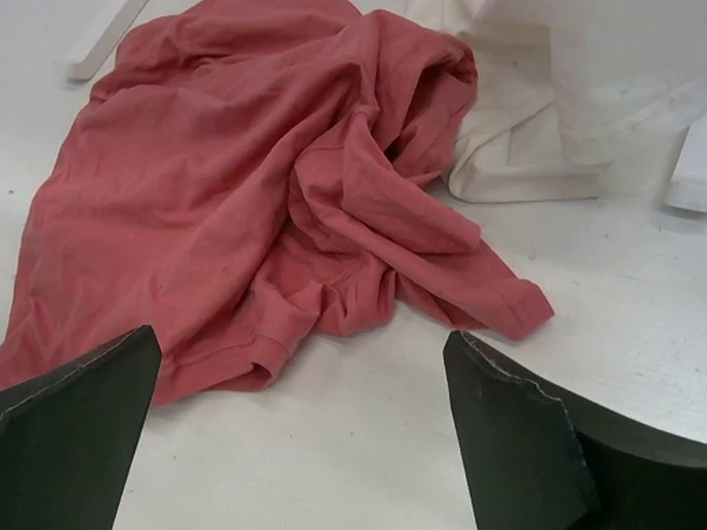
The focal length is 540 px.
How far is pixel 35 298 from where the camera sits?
1.401 feet

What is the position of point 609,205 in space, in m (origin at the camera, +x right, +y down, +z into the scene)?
(0.166, -0.038, 0.360)

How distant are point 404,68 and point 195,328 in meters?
0.222

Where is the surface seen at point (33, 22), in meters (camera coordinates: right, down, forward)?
(-0.393, -0.299, 0.646)

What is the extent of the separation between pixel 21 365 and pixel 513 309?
362mm

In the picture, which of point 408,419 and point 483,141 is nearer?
point 408,419

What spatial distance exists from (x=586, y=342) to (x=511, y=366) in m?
0.234

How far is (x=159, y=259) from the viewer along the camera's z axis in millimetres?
417

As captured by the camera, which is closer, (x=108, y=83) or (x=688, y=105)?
(x=688, y=105)

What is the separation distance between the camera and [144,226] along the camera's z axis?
0.443m

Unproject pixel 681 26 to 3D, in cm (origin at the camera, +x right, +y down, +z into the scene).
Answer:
(11.8, -8.6, 20.2)

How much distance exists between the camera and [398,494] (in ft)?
1.031

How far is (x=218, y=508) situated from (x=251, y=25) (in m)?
0.411

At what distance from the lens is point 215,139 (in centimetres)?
43.6

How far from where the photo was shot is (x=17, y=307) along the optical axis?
44.1cm

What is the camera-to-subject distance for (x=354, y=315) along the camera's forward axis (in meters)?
0.344

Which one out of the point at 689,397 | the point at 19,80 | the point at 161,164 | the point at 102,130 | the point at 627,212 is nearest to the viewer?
the point at 689,397

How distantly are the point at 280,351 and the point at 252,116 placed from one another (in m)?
0.179

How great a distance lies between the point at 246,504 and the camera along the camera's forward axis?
33.3cm

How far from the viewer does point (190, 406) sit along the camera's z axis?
0.373 m

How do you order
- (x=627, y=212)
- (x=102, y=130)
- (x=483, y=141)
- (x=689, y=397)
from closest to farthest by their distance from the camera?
1. (x=689, y=397)
2. (x=627, y=212)
3. (x=483, y=141)
4. (x=102, y=130)

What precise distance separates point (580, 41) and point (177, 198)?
32.9 cm
